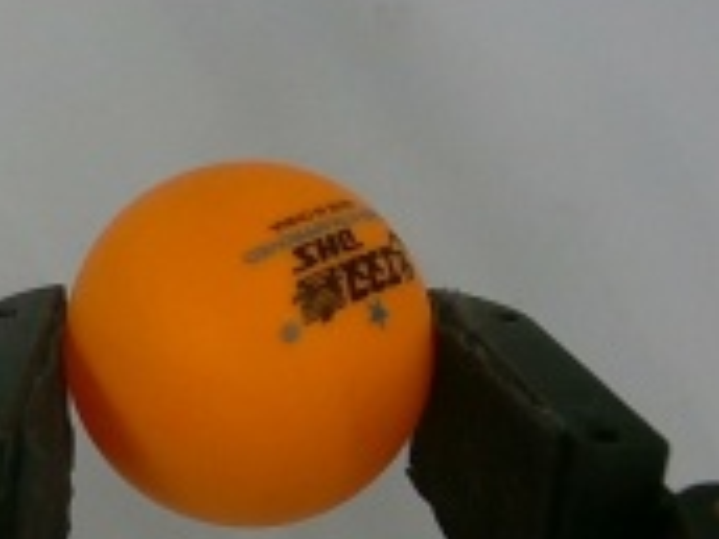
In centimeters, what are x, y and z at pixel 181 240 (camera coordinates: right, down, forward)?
(-1.5, -0.2, 7.6)

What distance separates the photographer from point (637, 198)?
208mm

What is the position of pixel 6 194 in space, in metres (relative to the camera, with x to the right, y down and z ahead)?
(-0.068, -0.015, 0.167)

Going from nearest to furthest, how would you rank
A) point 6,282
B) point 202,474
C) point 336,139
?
point 202,474
point 6,282
point 336,139

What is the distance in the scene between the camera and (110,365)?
0.251 ft

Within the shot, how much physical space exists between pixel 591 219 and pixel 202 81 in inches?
3.39

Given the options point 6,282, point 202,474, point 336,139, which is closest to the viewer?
point 202,474

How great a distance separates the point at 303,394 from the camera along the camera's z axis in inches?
2.87

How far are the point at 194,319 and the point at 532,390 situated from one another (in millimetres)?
27

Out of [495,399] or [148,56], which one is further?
[148,56]

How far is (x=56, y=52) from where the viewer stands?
173 mm

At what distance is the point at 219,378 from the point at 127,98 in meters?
0.118

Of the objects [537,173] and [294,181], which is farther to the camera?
[537,173]

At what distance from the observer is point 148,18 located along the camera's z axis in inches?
7.05

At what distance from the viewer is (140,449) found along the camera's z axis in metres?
0.076

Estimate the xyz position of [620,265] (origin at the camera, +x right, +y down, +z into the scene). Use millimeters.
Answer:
(53, -1, 205)

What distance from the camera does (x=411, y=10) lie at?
0.196 metres

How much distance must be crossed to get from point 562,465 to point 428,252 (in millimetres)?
126

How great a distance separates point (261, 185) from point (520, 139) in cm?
12.9

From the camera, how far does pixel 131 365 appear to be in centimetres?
7.4

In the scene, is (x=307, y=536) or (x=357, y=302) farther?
(x=307, y=536)

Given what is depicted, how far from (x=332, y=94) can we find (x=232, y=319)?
4.88 inches

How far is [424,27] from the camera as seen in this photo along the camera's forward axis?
0.646 feet
